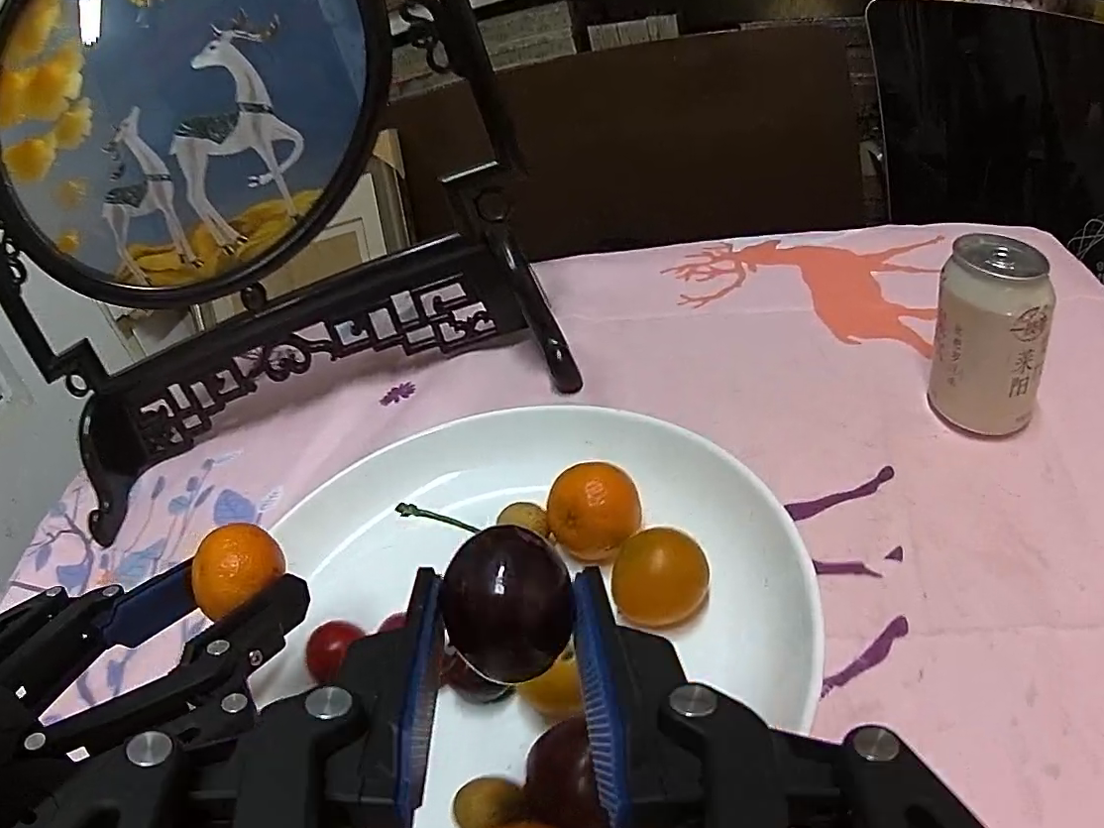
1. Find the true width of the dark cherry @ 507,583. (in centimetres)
2.8
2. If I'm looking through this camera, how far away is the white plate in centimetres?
19.8
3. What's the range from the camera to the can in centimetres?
20.6
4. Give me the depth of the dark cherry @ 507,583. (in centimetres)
11.0
